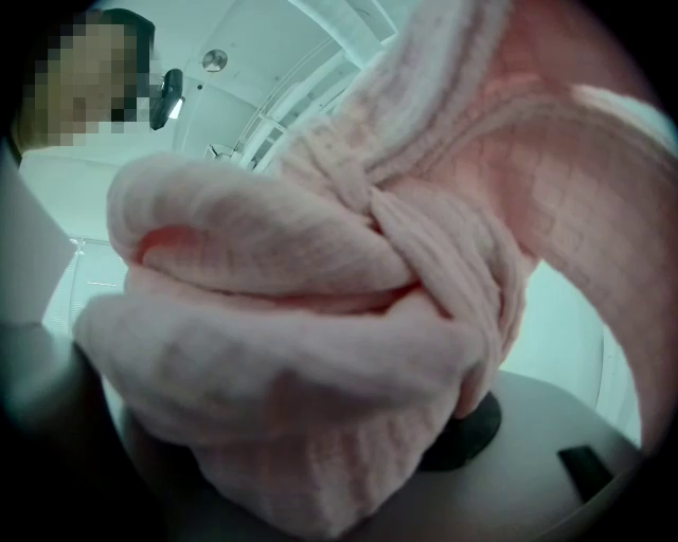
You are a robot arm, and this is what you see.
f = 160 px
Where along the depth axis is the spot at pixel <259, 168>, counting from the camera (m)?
1.391 meters
